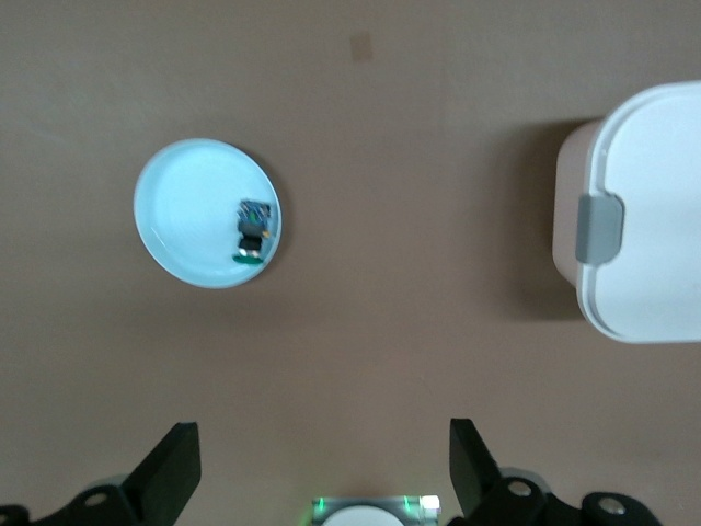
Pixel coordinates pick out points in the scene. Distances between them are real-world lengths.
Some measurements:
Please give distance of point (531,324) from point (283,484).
44.7cm

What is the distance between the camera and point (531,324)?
57.3cm

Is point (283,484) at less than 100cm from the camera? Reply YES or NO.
YES

